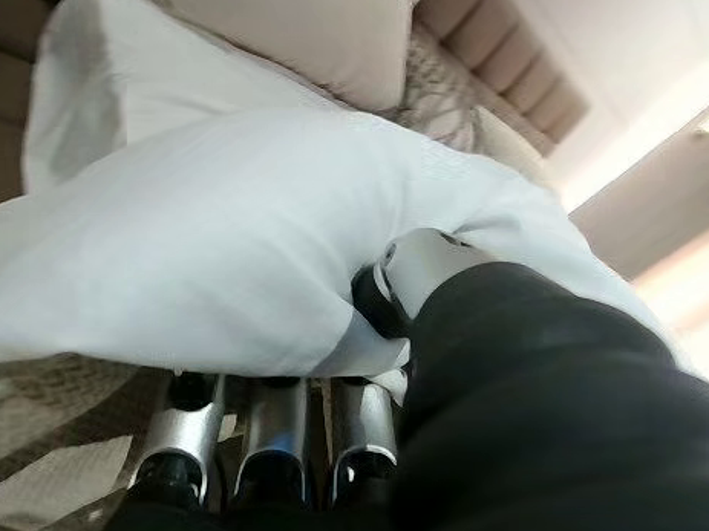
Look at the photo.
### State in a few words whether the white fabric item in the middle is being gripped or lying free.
Gripped by the robot's fingers

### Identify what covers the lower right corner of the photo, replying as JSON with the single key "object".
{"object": "black robot gripper finger"}

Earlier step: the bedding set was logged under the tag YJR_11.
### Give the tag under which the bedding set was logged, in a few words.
YJR_11

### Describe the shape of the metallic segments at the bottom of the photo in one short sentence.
They are roughly cylindrical, like short finger joints.

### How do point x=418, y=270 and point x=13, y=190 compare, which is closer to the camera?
Point x=418, y=270.

